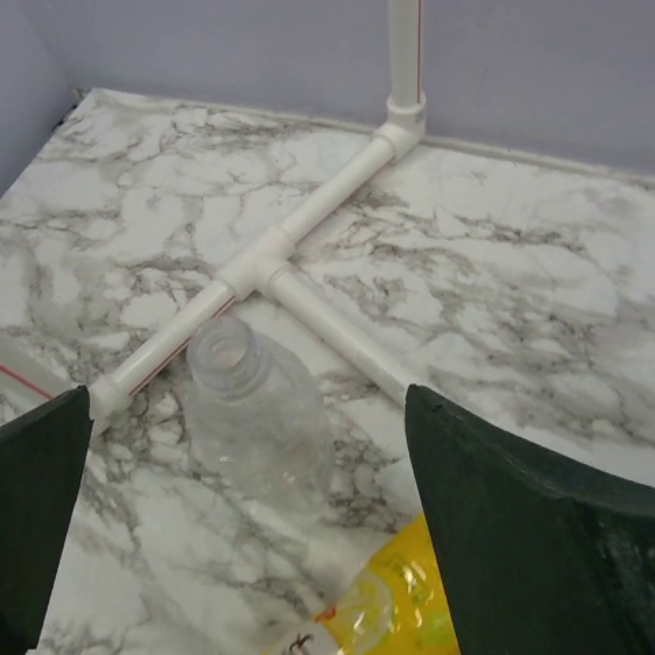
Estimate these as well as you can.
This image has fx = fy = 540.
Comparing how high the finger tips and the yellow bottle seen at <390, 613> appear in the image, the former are higher.
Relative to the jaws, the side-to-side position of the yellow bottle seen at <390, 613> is 0.068 m right.
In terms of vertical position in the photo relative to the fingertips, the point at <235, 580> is further down.
